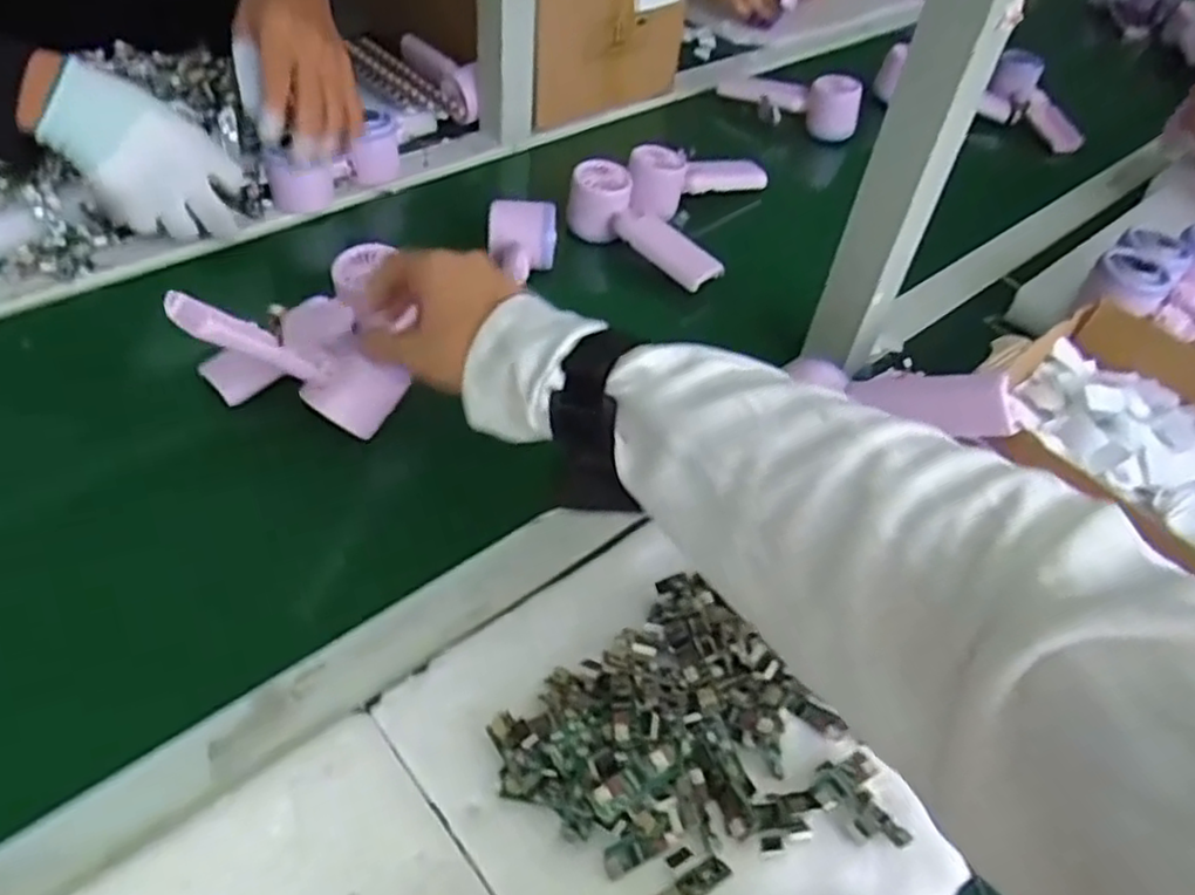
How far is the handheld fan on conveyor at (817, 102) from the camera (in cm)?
94.1
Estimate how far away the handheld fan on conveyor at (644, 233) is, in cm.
72.8
